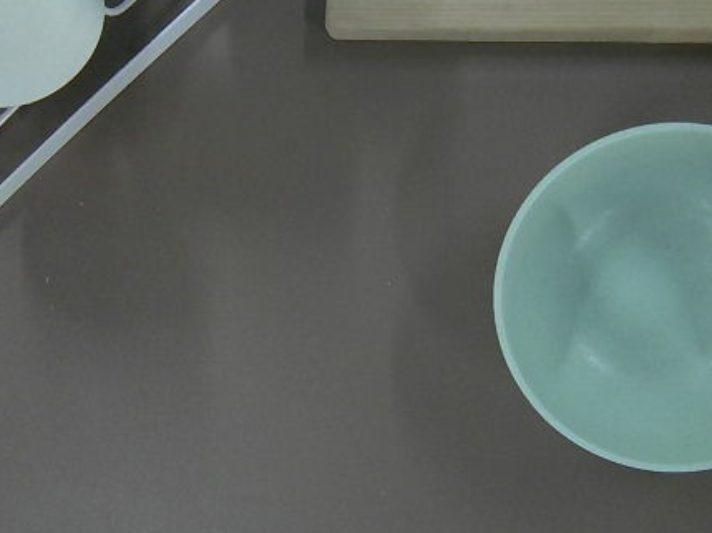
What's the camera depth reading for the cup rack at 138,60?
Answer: Approximately 383 mm.
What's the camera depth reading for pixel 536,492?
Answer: Approximately 365 mm.
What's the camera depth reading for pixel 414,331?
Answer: Approximately 373 mm.
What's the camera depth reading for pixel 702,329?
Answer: Approximately 348 mm.
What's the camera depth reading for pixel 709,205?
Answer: Approximately 336 mm.
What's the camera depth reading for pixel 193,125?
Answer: Approximately 388 mm.
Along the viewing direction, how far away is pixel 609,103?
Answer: Approximately 356 mm.
